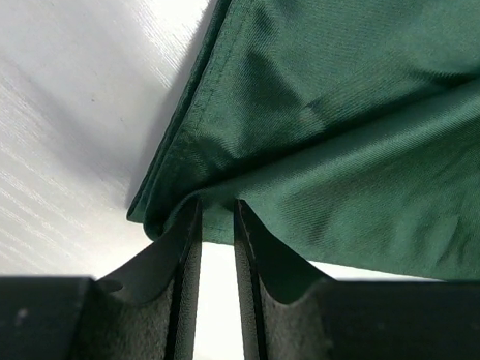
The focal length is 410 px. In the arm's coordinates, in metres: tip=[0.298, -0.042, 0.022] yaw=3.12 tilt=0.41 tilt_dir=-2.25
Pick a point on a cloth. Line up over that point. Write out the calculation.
Cloth: pixel (367, 98)
Spot straight below the gripper: (210, 197)
Gap right in the image ≈ 0.063 m
Gap up in the image ≈ 0.032 m
Image right, in the arm's axes = (cos(yaw), sin(yaw)) = (cos(3.12), sin(3.12)) = (-1.000, 0.022)
Image up, in the arm's axes = (-sin(yaw), cos(yaw)) = (-0.022, -1.000)
Move = gap right · image right + gap up · image up = 0.063 · (-1.000, 0.022) + 0.032 · (-0.022, -1.000) = (-0.064, -0.031) m
Target = tip + move = (0.298, -0.042) + (-0.064, -0.031) = (0.234, -0.073) m
Distance to move = √((-0.064)² + (-0.031)²) = 0.071 m
Lined up to begin with (within 0.02 m)? 0.071 ≥ 0.02, so no
